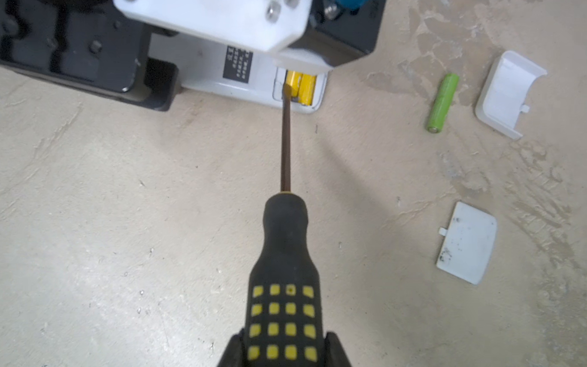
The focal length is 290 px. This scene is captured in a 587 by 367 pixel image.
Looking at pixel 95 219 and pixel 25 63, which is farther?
pixel 95 219

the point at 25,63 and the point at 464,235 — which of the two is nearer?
the point at 25,63

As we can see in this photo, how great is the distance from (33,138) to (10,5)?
11.6 centimetres

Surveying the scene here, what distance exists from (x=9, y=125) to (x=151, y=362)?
176mm

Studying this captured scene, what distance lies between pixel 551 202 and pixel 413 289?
0.130 metres

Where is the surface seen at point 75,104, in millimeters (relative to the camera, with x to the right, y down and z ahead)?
(-150, -51, 194)

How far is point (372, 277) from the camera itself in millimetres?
208

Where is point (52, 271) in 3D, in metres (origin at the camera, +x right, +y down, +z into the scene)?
(-0.156, 0.054, 0.180)

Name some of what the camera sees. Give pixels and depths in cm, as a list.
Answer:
- green battery (443, 103): 22.0 cm

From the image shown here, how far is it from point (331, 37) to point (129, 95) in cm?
7.9

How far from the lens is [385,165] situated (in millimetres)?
218

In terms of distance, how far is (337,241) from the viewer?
0.207 meters

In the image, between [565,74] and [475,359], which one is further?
[565,74]

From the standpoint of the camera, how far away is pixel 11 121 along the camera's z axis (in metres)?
0.187

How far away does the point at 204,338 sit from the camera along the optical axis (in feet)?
0.617

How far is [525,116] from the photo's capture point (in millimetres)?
239

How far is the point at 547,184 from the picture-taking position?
0.770ft

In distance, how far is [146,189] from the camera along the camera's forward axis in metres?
0.194
